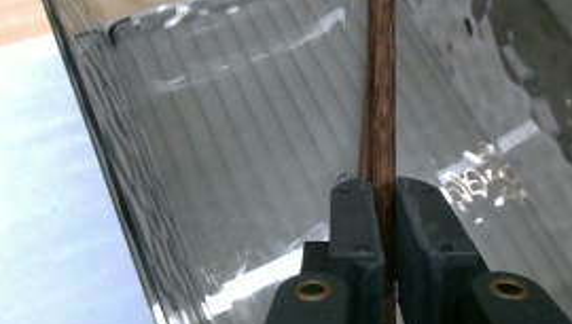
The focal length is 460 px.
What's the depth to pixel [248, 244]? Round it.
20 cm.
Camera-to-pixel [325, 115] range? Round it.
22 cm.
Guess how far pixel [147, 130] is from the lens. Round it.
22 cm.
